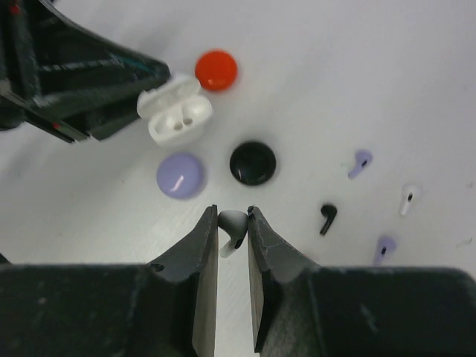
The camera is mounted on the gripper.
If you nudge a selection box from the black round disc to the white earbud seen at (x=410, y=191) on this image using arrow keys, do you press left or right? Right
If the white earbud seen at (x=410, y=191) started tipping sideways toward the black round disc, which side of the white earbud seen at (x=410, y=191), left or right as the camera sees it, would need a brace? Left
